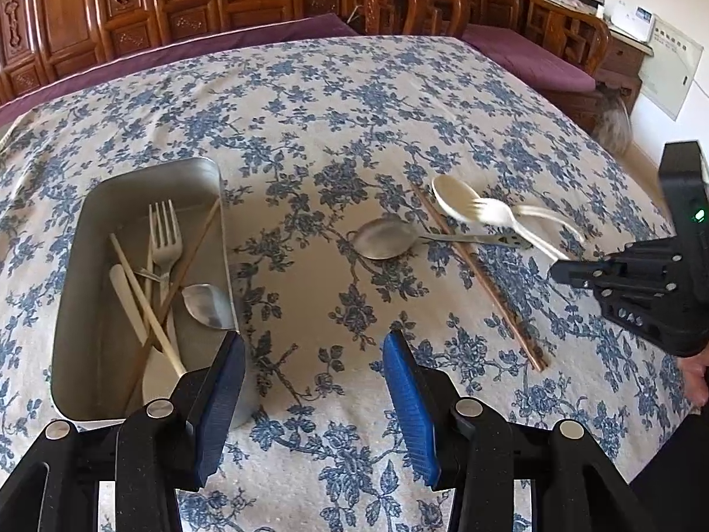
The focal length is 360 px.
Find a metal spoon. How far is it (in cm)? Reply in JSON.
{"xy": [209, 305], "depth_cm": 25.2}
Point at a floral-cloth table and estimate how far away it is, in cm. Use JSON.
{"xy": [346, 114], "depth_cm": 42.2}
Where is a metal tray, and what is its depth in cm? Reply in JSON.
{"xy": [94, 272], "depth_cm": 25.0}
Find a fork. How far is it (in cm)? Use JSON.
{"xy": [165, 231], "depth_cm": 28.5}
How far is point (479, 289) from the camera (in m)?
0.260
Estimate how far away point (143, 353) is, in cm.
22.1
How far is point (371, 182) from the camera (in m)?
0.342
